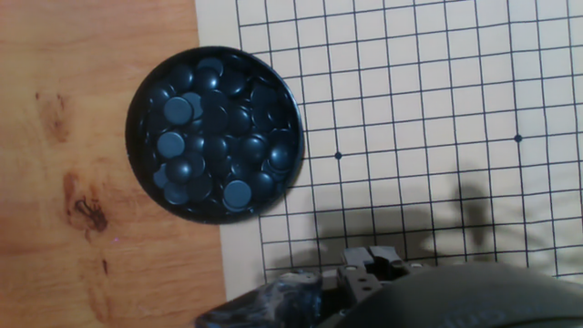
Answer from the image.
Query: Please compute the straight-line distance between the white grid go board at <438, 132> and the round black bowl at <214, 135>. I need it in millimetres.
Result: roughly 178 millimeters
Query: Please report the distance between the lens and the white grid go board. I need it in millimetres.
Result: roughly 334 millimeters
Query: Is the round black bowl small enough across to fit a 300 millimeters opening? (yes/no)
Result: yes
